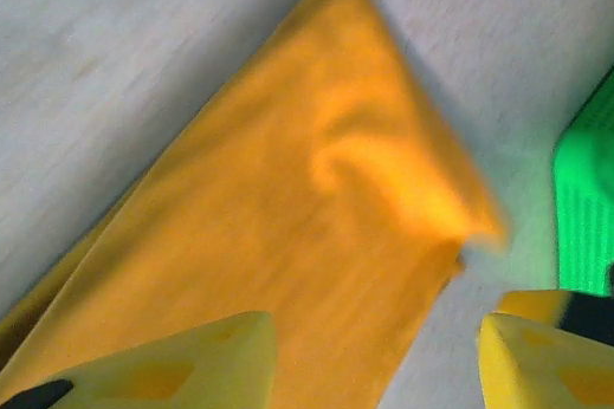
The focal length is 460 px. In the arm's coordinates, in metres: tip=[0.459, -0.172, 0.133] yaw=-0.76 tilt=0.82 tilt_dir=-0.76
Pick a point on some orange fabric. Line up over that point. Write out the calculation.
Orange fabric: at (316, 200)
Going straight down, the gripper lands at: (157, 174)
Gap right in the picture ≈ 0.061 m
Gap up in the picture ≈ -0.034 m
Picture right, in the arm's axes = (cos(yaw), sin(yaw)) = (cos(-0.76), sin(-0.76)) = (0.725, -0.689)
Picture up, in the arm's axes = (-sin(yaw), cos(yaw)) = (0.689, 0.725)
Move = gap right × picture right + gap up × picture up = 0.061 × (0.725, -0.689) + (-0.034) × (0.689, 0.725) = (0.021, -0.067) m
Target = tip + move = (0.459, -0.172) + (0.021, -0.067) = (0.480, -0.239) m
Distance to move = √(0.021² + (-0.067)²) = 0.070 m
Lined up before moving (within 0.02 m)? 0.070 ≥ 0.02, so no
